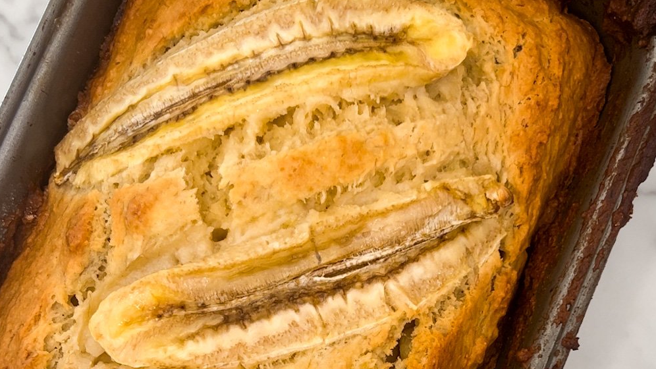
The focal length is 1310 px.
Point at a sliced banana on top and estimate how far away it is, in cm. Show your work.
Position in the image: (300, 283)
Endpoints: (101, 347), (506, 201)
Apparent size = √((506 - 101)² + (347 - 201)²) = 431 px
True size ≈ 10.3 cm
Distance from the camera = focal length · true size / apparent size = 1310 · 10.3 / 431 = 31.3 cm
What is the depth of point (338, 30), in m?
0.320
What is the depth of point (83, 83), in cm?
34.7
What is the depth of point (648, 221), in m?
0.401
